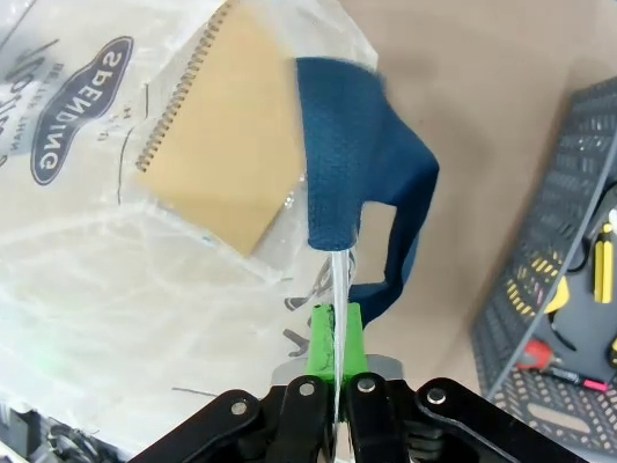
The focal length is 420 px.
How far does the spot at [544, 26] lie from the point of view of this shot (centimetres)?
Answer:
33.3 centimetres
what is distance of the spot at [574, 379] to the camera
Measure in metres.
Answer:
0.353 metres
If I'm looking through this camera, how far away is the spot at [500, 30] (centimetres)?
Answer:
34.7 centimetres
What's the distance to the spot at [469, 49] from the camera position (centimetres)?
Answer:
35.9 centimetres
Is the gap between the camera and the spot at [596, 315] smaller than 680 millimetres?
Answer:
yep
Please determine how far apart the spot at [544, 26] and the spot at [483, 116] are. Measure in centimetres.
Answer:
11.8 centimetres
